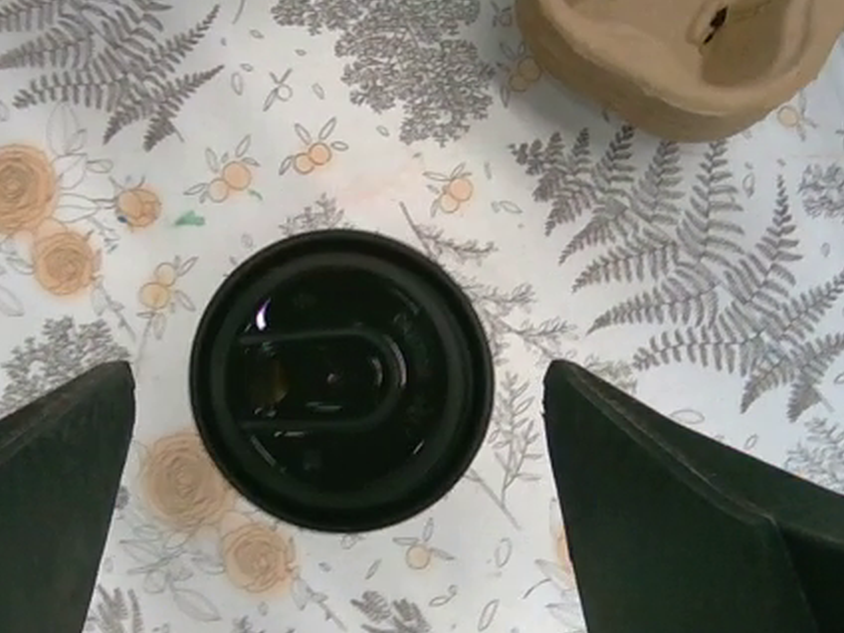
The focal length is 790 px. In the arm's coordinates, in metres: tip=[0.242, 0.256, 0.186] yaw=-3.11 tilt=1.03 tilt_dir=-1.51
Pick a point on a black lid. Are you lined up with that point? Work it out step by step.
Black lid: pixel (339, 351)
Going straight down, the gripper lands at: (353, 387)
Offset right in the picture ≈ -0.005 m
Offset up in the picture ≈ 0.010 m
Picture right, in the arm's axes = (cos(yaw), sin(yaw)) = (cos(-3.11), sin(-3.11)) = (-1.000, -0.032)
Picture up, in the arm's axes = (-sin(yaw), cos(yaw)) = (0.032, -1.000)
Move = offset right × picture right + offset up × picture up = -0.005 × (-1.000, -0.032) + 0.010 × (0.032, -1.000) = (0.005, -0.010) m
New position = tip + move = (0.242, 0.256) + (0.005, -0.010) = (0.247, 0.246) m
Length of the move = √(0.005² + (-0.010)²) = 0.011 m
Lined up (within 0.02 m)? 0.011 < 0.02, so yes
